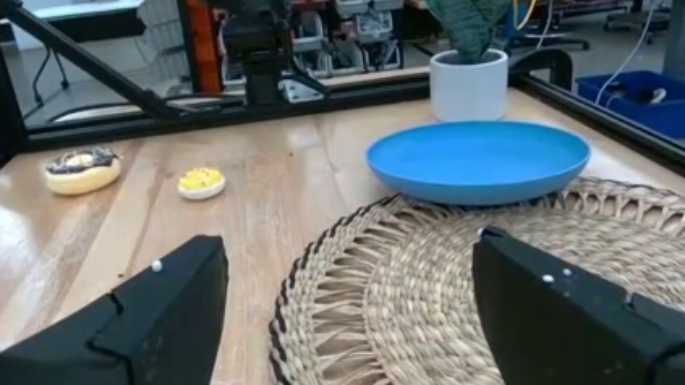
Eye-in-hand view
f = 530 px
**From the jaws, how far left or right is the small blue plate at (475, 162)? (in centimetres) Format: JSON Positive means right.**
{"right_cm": 16.1}

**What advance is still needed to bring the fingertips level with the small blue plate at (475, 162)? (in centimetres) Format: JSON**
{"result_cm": 38.6}

